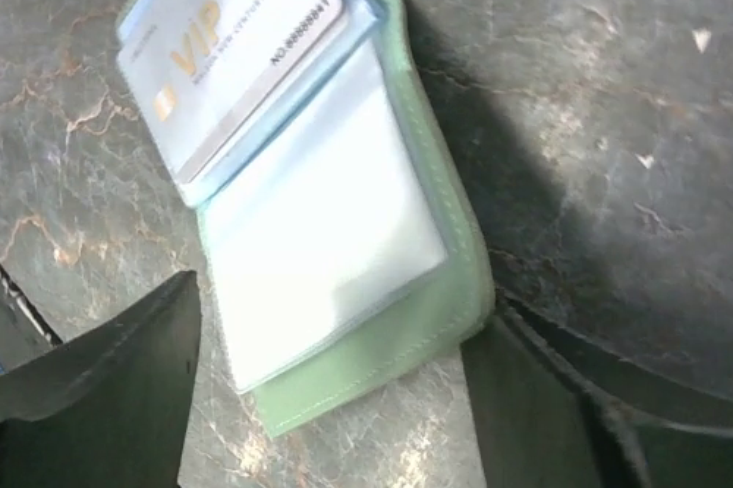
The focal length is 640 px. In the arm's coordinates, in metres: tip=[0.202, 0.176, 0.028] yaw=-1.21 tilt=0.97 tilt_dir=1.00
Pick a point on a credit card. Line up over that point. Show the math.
Credit card: at (242, 10)
Going straight down, the gripper lands at: (345, 278)
Error right in the picture ≈ -0.045 m
Error up in the picture ≈ 0.068 m
Picture right, in the arm's axes = (cos(yaw), sin(yaw)) = (cos(-1.21), sin(-1.21)) = (0.353, -0.936)
Picture up, in the arm's axes = (-sin(yaw), cos(yaw)) = (0.936, 0.353)
Move = error right × picture right + error up × picture up = -0.045 × (0.353, -0.936) + 0.068 × (0.936, 0.353) = (0.048, 0.066) m
Target = tip + move = (0.202, 0.176) + (0.048, 0.066) = (0.250, 0.242) m
Length of the move = √(0.048² + 0.066²) = 0.082 m
Lined up before moving (within 0.02 m)? 0.082 ≥ 0.02, so no
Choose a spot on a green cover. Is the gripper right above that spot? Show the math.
Green cover: at (437, 315)
Going straight down, the gripper lands at: (345, 278)
Error right in the picture ≈ 0.028 m
Error up in the picture ≈ -0.003 m
Picture right, in the arm's axes = (cos(yaw), sin(yaw)) = (cos(-1.21), sin(-1.21)) = (0.353, -0.936)
Picture up, in the arm's axes = (-sin(yaw), cos(yaw)) = (0.936, 0.353)
Move = error right × picture right + error up × picture up = 0.028 × (0.353, -0.936) + (-0.003) × (0.936, 0.353) = (0.007, -0.027) m
Target = tip + move = (0.202, 0.176) + (0.007, -0.027) = (0.209, 0.149) m
Length of the move = √(0.007² + (-0.027)²) = 0.028 m
Lined up (within 0.02 m)? 0.028 ≥ 0.02, so no
